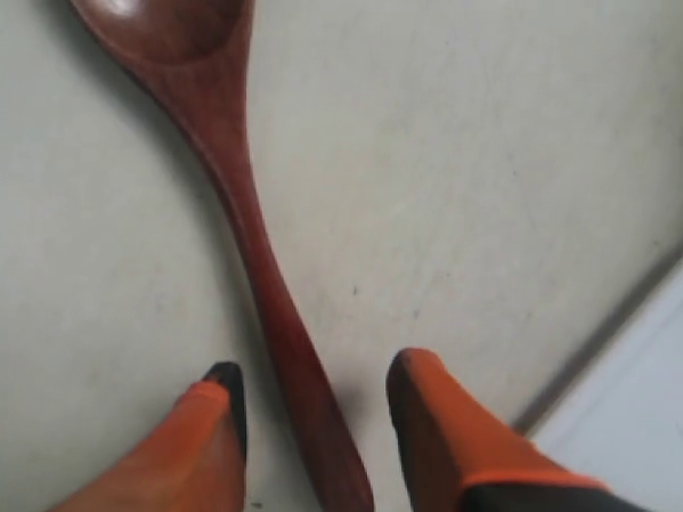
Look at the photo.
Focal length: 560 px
left-right and up-down from the gripper axis to the spoon at [185, 48]: 2.9 centimetres left, 7.2 centimetres up
end effector approach distance the spoon at [185, 48]: 2.5 centimetres
